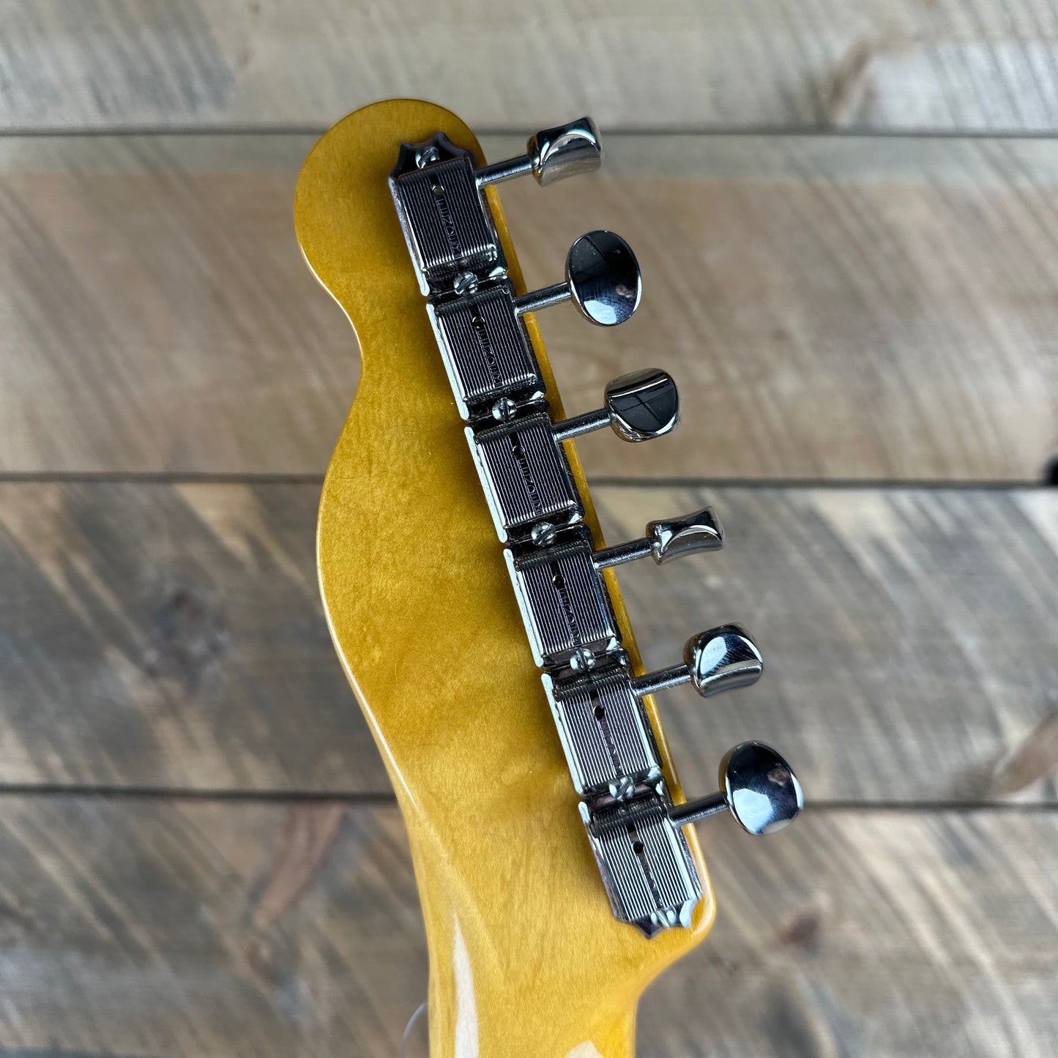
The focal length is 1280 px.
### Determine the physical width of the vintage-style tuning machine at (621, 715). Report lengths in meters. Answer in JSON.
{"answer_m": 0.027}

### How long is the vintage-style tuning machine at (621, 715) physically (meters)? Answer in JSON.
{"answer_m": 0.040}

